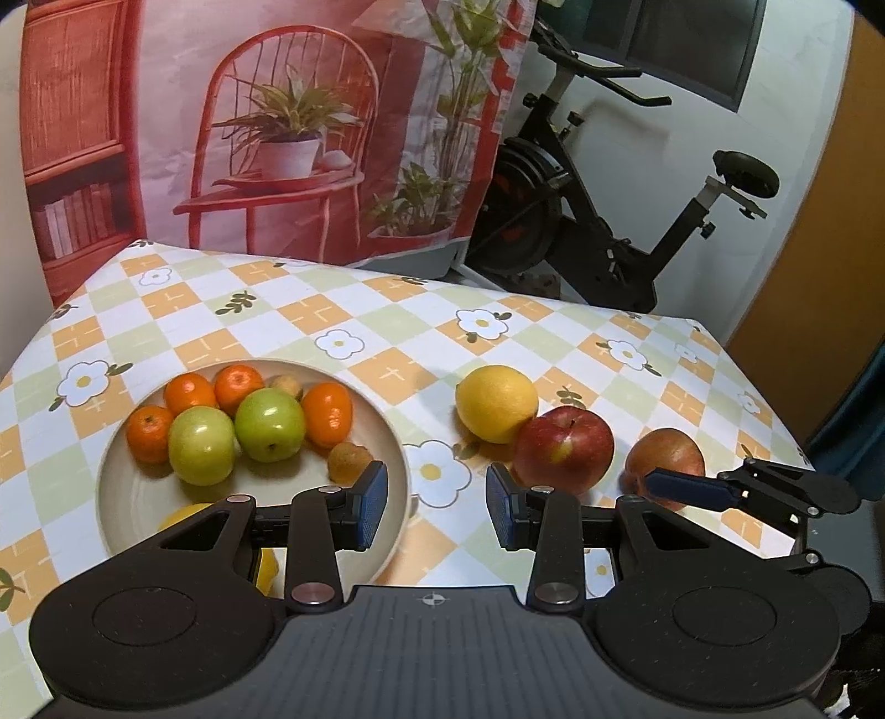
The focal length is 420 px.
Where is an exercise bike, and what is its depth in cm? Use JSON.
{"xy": [520, 228], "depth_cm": 132.3}
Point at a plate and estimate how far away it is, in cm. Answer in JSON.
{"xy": [136, 495], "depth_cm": 19.9}
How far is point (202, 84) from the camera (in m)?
0.488
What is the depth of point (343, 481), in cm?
23.9
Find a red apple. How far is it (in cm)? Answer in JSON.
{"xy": [563, 448], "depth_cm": 24.4}
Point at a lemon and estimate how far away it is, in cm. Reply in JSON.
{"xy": [496, 397], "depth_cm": 28.0}
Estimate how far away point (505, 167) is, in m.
1.244
